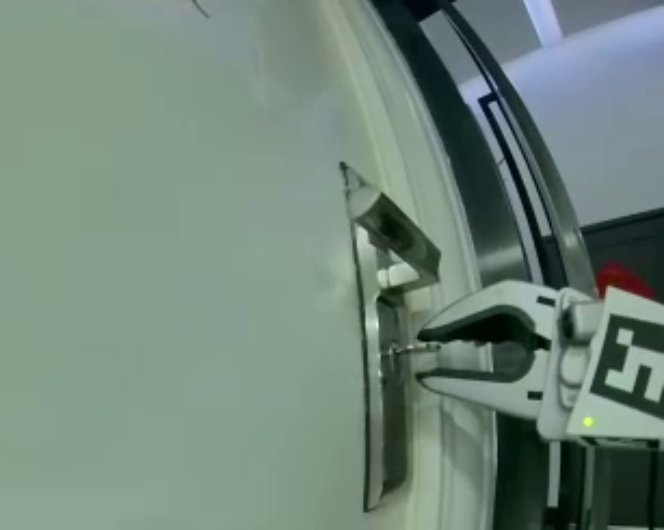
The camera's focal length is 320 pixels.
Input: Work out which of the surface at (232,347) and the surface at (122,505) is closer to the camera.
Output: the surface at (122,505)
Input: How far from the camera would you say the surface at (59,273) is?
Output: 11.4 centimeters
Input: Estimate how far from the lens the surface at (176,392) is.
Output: 13.8 centimeters
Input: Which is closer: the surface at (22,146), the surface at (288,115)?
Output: the surface at (22,146)
